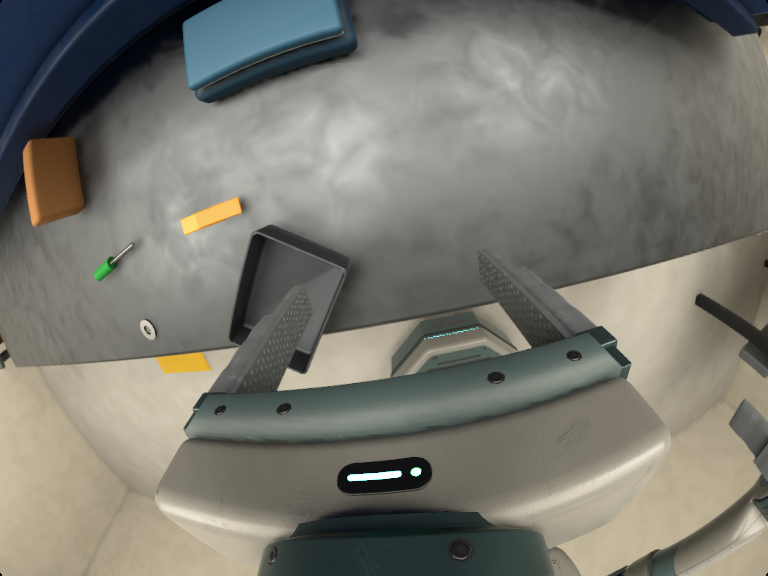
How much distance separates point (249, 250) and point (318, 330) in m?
0.135

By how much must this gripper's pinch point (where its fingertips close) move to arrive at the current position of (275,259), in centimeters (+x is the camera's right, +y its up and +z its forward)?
(-13.4, 2.9, 11.5)

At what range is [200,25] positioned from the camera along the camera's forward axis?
16.6cm

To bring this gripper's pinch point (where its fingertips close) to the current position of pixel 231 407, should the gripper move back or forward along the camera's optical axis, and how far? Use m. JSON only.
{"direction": "back", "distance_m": 0.132}

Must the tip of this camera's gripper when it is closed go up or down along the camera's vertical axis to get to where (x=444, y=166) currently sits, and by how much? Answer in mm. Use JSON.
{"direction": "up", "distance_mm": 127}

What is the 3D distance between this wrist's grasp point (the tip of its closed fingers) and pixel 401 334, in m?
1.097

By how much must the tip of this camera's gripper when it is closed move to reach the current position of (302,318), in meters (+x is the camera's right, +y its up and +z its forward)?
(-0.062, -0.025, -0.017)

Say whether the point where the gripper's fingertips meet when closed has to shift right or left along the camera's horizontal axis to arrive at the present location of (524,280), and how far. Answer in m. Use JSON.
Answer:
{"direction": "right", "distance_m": 0.066}

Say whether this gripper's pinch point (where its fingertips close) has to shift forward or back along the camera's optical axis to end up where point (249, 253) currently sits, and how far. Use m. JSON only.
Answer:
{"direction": "forward", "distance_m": 0.075}

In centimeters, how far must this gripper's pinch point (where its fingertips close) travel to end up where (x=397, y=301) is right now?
14.0

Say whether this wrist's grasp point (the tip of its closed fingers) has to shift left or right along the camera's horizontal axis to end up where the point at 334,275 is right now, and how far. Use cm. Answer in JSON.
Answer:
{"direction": "left", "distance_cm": 6.4}

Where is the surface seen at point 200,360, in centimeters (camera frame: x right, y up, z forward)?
(-103.8, -41.0, 136.7)

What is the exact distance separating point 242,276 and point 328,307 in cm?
11.0

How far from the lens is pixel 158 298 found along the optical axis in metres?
0.350

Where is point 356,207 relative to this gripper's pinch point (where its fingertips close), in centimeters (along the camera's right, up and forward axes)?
(-3.6, 8.4, 9.7)

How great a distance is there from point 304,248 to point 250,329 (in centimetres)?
15.5

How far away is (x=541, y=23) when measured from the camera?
20.9 cm

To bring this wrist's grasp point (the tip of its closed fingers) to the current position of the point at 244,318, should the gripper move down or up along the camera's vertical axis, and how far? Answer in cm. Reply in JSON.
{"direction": "down", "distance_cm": 4.5}

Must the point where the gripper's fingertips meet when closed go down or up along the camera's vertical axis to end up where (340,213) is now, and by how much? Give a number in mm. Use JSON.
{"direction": "up", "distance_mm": 78}

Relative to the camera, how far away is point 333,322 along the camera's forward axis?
1.173 ft
